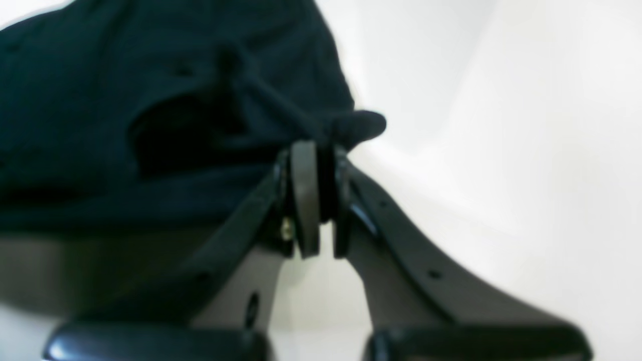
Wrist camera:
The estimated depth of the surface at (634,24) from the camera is 11 inches.
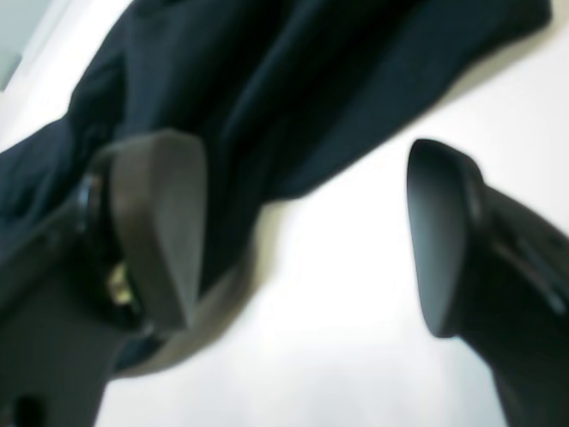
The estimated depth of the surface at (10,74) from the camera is 28 inches.
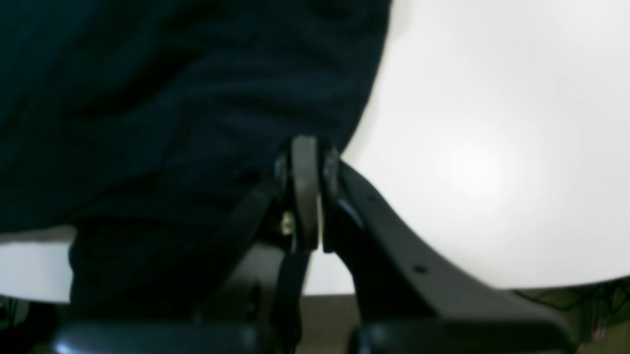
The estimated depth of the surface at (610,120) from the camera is 8 inches.
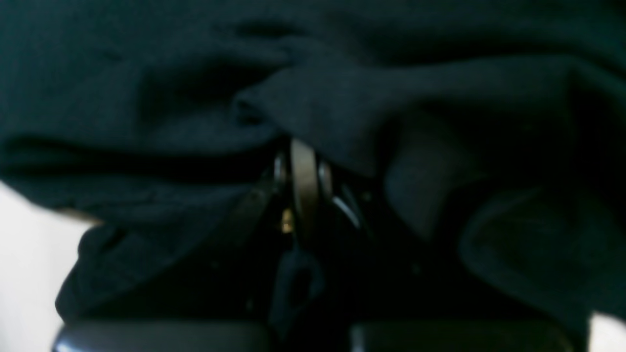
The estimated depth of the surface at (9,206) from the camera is 7 inches.
